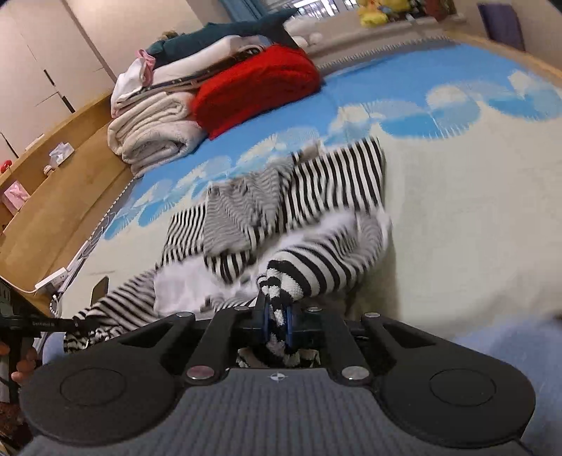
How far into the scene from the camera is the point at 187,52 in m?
1.083

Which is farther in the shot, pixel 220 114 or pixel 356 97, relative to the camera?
pixel 220 114

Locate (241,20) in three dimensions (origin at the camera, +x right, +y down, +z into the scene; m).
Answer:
(-0.299, -1.688, 1.536)

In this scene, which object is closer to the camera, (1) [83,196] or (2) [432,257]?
(2) [432,257]

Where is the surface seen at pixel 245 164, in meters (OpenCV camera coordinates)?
(-0.106, -0.219, 0.789)

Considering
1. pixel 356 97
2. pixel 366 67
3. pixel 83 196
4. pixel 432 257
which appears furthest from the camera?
pixel 83 196

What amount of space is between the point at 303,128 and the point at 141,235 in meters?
0.647

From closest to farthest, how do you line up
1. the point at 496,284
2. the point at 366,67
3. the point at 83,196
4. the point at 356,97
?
the point at 496,284 → the point at 356,97 → the point at 366,67 → the point at 83,196

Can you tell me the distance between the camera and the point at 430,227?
0.332 meters

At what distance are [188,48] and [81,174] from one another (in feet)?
3.011

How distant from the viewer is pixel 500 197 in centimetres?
29.2

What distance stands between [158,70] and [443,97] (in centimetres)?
136.3

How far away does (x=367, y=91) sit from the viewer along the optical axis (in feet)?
2.573

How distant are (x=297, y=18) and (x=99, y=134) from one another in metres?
1.438

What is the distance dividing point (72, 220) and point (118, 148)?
0.548 metres

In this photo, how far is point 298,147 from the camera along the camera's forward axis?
69.9 centimetres

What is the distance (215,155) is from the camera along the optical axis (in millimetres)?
995

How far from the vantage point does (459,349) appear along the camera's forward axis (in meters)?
0.057

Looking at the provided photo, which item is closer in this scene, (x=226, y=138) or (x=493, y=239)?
(x=493, y=239)

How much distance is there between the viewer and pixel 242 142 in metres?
0.951

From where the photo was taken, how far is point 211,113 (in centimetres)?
111.7

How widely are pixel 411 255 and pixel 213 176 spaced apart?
2.281 feet

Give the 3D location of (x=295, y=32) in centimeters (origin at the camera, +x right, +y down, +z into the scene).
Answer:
(9.9, -123.9, 124.8)
